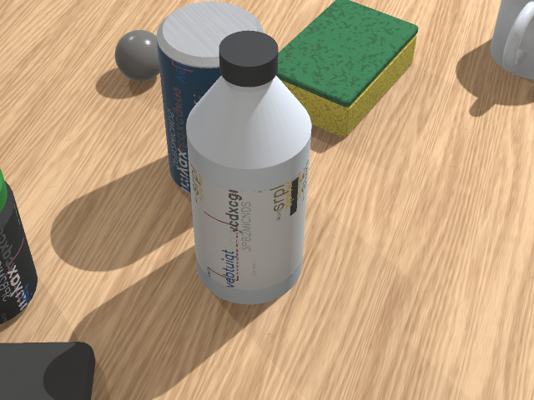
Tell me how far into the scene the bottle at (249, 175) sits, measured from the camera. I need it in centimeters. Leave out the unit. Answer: 45.0
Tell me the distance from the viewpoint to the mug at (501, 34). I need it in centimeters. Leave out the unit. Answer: 68.7
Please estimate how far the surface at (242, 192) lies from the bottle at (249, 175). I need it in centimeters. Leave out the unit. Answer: 1.3
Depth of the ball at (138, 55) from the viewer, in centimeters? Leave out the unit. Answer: 65.2
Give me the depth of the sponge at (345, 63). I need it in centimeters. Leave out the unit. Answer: 64.1
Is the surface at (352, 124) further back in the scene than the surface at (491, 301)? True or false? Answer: true
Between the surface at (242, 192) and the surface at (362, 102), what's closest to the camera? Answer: surface at (242, 192)
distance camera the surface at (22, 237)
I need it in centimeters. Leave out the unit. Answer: 50.0
